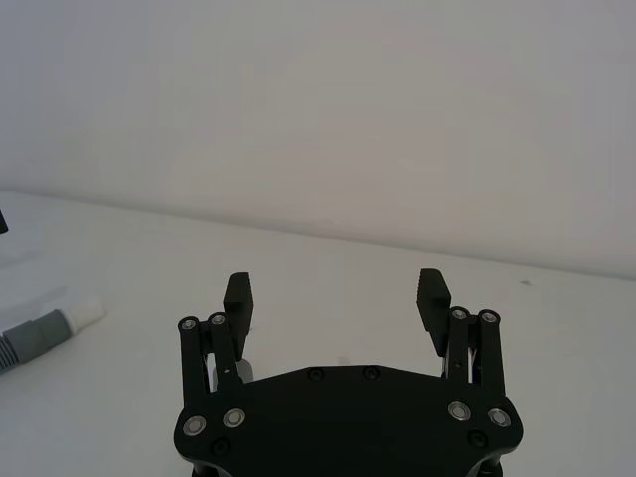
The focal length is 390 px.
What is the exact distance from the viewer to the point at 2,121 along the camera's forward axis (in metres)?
0.577

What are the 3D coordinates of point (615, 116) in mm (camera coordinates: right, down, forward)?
(291, -120, 381)

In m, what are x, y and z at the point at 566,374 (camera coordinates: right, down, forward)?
(0.209, 0.115, 0.327)

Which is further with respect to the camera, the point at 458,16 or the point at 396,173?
the point at 396,173

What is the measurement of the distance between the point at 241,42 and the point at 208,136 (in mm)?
124

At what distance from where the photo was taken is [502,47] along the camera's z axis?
1.226 feet

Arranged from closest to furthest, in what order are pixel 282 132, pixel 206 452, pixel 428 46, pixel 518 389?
1. pixel 206 452
2. pixel 518 389
3. pixel 428 46
4. pixel 282 132

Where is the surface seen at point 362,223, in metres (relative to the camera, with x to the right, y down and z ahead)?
(0.056, -0.020, 0.515)

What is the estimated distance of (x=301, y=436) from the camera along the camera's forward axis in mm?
100

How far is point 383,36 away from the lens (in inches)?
15.34

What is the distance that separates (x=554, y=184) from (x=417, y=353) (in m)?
0.249

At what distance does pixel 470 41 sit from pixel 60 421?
0.471 metres

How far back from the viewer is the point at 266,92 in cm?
44.4

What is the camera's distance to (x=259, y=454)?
9.6cm

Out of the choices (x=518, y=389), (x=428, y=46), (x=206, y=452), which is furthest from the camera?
(x=428, y=46)

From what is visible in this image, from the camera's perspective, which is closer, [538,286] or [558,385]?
[558,385]

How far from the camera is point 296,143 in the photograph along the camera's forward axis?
0.471 meters

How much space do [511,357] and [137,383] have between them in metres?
0.312

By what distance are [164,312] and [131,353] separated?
0.050m

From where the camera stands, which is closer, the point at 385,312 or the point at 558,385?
the point at 558,385

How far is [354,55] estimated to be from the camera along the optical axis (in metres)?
0.402

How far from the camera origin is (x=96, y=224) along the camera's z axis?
491mm

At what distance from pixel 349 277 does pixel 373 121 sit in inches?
6.91
